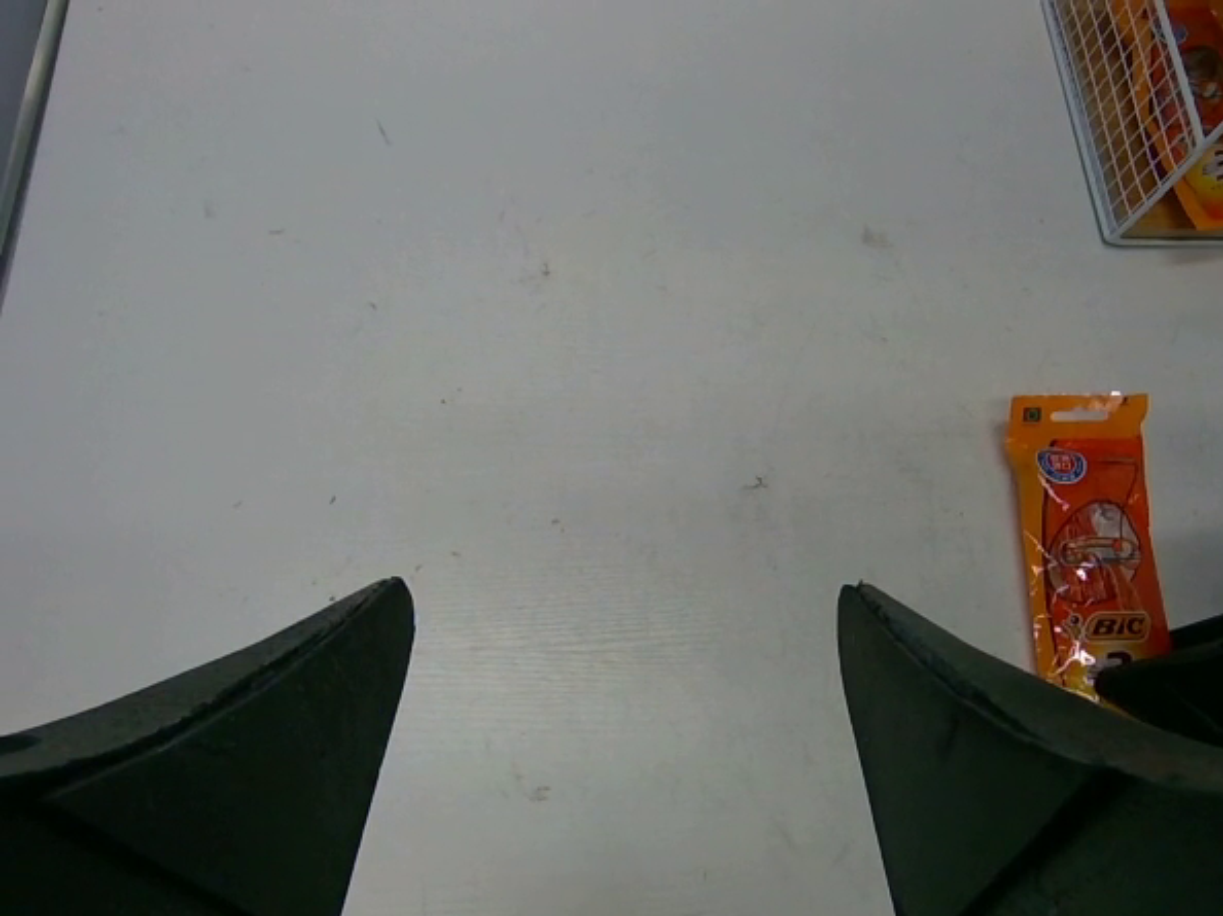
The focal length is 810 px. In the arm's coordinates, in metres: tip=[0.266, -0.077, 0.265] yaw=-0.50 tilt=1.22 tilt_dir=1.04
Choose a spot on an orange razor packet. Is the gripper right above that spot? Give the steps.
Orange razor packet: pixel (1073, 443)
Where the gripper would land: (606, 711)
Gap right in the picture ~ 0.240 m
Gap up in the picture ~ 0.137 m
Picture right, in the arm's axes = (cos(yaw), sin(yaw)) = (cos(-0.50), sin(-0.50)) = (0.878, -0.479)
Picture up, in the arm's axes = (-sin(yaw), cos(yaw)) = (0.479, 0.878)
Move = gap right * picture right + gap up * picture up = 0.240 * (0.878, -0.479) + 0.137 * (0.479, 0.878) = (0.276, 0.005) m
Goal = tip + move = (0.266, -0.077) + (0.276, 0.005) = (0.542, -0.072) m
Length of the move = sqrt(0.276**2 + 0.005**2) = 0.276 m
Lined up (within 0.02 m)? 0.276 >= 0.02, so no
